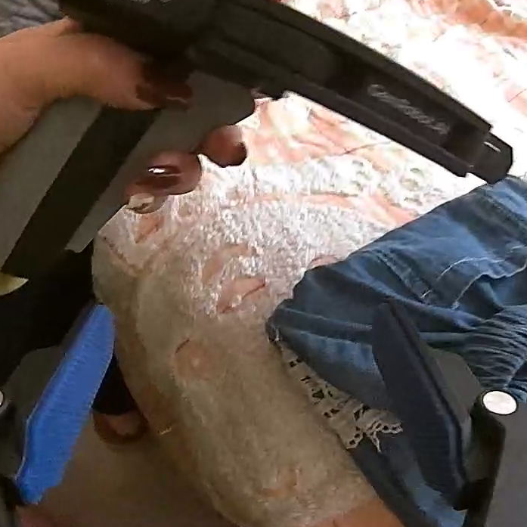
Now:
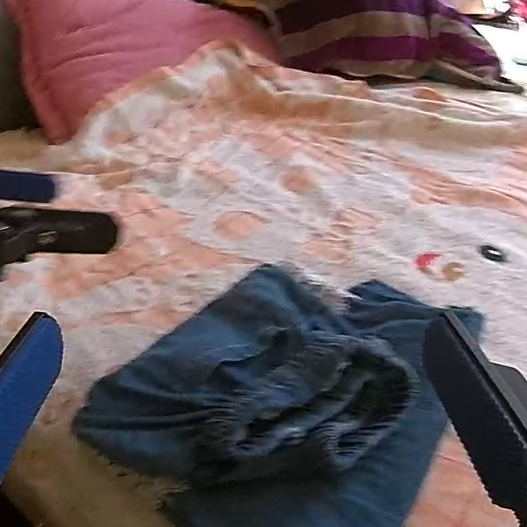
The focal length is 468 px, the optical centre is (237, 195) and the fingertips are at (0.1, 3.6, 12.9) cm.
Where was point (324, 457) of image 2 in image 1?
out of view
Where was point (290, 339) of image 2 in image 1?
out of view
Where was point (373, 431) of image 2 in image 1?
out of view
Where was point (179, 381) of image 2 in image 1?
[427, 289]
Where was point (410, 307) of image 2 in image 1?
out of view
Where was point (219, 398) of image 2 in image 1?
[479, 321]
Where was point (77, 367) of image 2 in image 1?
[278, 247]
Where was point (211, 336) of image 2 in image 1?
[457, 242]
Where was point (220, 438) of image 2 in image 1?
[492, 374]
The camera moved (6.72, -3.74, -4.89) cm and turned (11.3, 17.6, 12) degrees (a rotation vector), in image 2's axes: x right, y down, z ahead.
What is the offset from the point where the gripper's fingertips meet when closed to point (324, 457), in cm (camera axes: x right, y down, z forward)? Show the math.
Match in image 1: out of view, so can't triangulate
Depth by eye ≈ 20.3 cm
Right of the camera ≈ 4.4 cm
Down from the camera ≈ 13.1 cm
From the fingertips = (right, down, depth) − fingertips = (4.4, 13.1, 20.3) − (0.1, 3.6, 12.9) = (4.3, 9.5, 7.4) cm
Between the fingers? no
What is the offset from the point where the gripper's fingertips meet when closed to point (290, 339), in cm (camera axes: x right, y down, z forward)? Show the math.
Match in image 1: out of view, so can't triangulate
Depth by eye ≈ 27.3 cm
Right of the camera ≈ 3.3 cm
Down from the camera ≈ 8.7 cm
From the fingertips = (right, down, depth) − fingertips = (3.3, 8.7, 27.3) − (0.1, 3.6, 12.9) = (3.2, 5.1, 14.4) cm
Between the fingers? no
